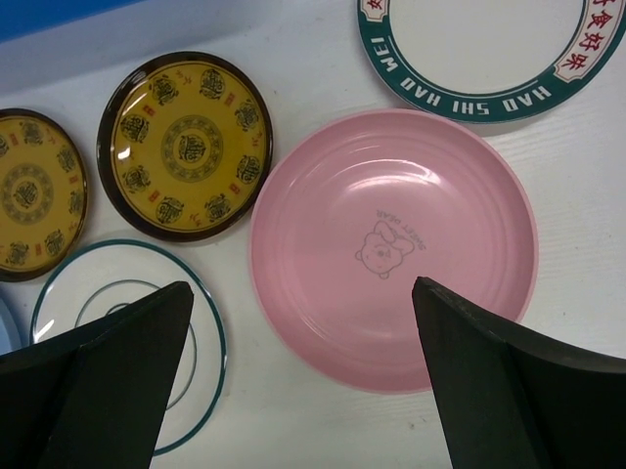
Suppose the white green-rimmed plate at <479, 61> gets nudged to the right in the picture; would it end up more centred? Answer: no
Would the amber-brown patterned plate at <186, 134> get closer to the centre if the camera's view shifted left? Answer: yes
